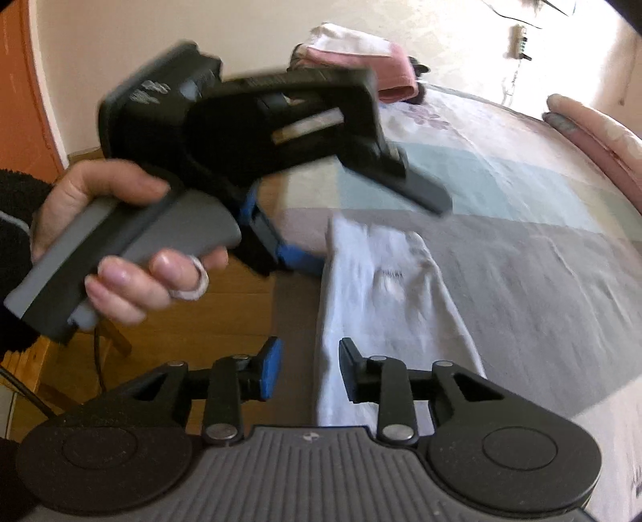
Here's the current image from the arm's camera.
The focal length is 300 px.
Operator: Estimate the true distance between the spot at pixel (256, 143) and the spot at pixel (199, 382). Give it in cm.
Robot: About 9.6 centimetres
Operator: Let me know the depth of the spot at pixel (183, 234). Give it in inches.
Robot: About 5.1 inches
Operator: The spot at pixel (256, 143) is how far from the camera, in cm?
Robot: About 11.7 centimetres
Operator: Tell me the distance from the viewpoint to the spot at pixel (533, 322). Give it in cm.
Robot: About 21.0 centimetres
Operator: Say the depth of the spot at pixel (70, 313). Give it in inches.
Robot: About 3.9 inches
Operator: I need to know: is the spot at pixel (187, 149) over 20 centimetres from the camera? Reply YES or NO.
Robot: NO
